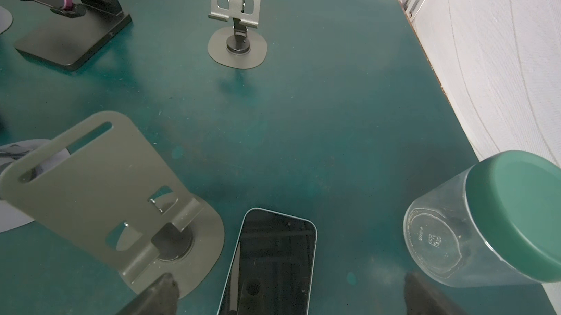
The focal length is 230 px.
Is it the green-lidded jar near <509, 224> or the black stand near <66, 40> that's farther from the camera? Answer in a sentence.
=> The black stand is deeper.
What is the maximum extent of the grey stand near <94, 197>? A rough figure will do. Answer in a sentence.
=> I'd put the grey stand near <94, 197> at 0.14 m.
